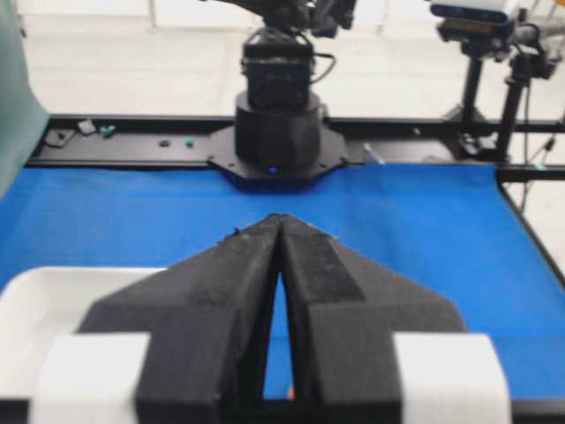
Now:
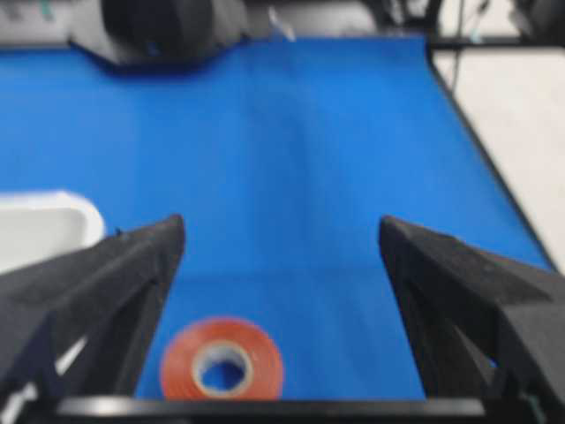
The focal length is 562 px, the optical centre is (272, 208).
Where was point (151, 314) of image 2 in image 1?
on the gripper
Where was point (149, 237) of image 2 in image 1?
on the gripper
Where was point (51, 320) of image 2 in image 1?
on the gripper
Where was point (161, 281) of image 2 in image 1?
on the gripper
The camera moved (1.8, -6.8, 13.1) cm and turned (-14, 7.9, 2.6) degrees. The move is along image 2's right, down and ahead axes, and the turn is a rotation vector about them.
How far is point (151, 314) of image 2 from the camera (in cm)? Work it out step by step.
Match in image 1: it moves with the camera, so can't triangulate
Estimated depth: about 14.1 cm
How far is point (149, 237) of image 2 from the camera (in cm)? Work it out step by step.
Match in image 1: it moves with the camera, so can't triangulate
Estimated depth: about 13.9 cm
